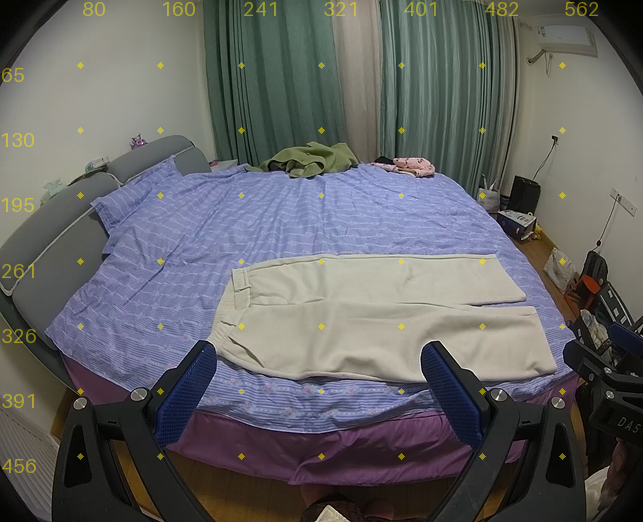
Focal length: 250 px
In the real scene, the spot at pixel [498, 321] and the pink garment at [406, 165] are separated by 136.7 cm, point to point.
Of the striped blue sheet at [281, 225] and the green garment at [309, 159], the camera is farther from the green garment.
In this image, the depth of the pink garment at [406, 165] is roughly 155.0 cm.
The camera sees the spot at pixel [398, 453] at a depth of 42.0 cm.
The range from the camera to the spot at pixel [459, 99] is 170.6 cm.
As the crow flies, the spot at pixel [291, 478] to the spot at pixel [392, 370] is 35.9 cm.
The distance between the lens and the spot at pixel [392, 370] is 46.8 cm.
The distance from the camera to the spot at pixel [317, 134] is 220.6 cm.
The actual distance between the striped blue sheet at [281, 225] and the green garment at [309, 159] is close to 76.9 cm.
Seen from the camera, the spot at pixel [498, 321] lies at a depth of 51.8 cm.
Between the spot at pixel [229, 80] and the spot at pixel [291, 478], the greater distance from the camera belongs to the spot at pixel [229, 80].
